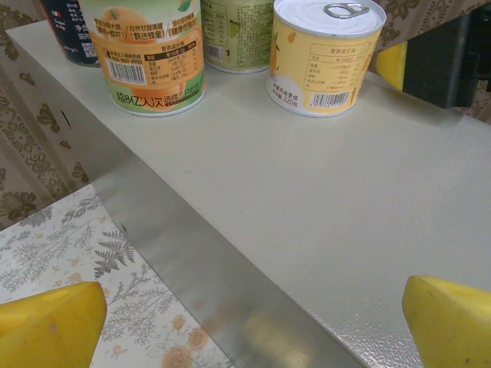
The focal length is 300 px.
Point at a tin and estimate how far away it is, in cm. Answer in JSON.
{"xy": [324, 38], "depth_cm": 18.0}
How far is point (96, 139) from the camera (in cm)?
25.6
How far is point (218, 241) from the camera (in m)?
0.167
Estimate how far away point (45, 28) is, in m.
0.295
